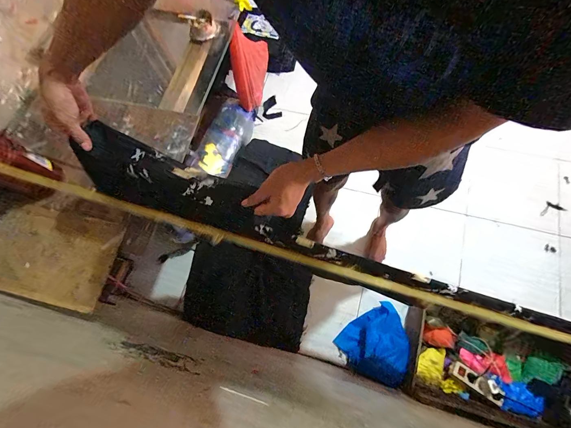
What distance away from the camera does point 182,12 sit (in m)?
0.923

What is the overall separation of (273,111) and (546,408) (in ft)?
5.925

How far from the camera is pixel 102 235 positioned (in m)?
0.737

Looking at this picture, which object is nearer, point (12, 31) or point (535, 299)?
point (12, 31)

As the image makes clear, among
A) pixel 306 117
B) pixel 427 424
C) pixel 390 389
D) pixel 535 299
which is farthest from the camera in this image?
pixel 306 117

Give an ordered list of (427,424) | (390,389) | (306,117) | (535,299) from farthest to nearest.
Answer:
(306,117), (535,299), (390,389), (427,424)

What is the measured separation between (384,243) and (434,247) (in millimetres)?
311

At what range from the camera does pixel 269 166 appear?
1.496m

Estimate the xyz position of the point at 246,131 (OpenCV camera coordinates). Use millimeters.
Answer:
(-217, -458, 1561)

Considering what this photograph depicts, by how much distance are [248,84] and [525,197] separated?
62.32 inches

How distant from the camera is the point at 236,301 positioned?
1260 mm

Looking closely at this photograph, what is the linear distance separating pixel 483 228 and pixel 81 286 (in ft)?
5.394

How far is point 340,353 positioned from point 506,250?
954 mm

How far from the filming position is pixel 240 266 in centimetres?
131.4

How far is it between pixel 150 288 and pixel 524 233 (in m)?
1.908

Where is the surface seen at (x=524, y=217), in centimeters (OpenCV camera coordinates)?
(122.0, 1.6, 140.6)

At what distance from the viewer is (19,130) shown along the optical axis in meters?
0.890

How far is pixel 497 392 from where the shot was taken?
3.217ft

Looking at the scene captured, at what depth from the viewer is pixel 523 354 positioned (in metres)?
1.097

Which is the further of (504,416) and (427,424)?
(504,416)

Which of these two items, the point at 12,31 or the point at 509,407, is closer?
the point at 12,31

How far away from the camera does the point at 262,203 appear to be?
481mm

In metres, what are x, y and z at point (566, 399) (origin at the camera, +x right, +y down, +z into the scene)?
(0.989, 0.653, 0.958)
